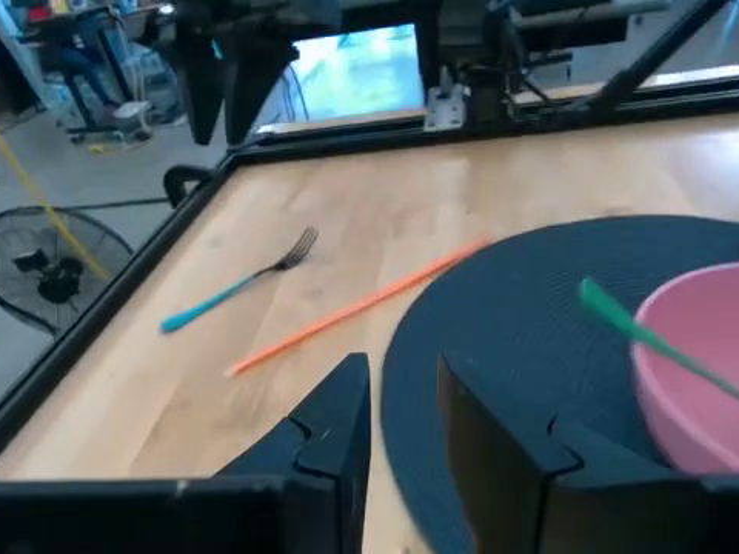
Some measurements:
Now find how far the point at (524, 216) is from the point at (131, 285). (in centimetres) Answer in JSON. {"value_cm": 40.1}
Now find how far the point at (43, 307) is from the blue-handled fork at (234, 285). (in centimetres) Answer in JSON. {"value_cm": 157.6}
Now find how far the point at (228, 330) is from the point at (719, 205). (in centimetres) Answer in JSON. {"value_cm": 45.3}
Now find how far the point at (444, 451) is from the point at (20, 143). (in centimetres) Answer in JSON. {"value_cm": 562.8}
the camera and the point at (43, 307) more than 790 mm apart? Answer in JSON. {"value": true}
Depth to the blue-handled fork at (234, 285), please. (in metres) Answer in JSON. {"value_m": 0.482}
